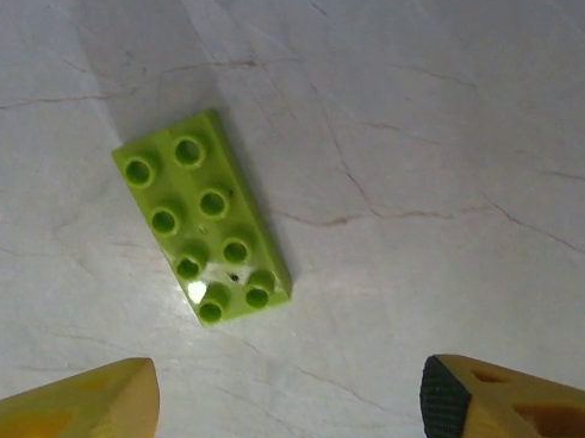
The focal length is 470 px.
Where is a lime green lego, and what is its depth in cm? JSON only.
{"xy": [181, 171], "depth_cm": 13.3}
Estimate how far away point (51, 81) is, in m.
0.139
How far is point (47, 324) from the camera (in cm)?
17.1
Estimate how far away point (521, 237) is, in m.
0.141
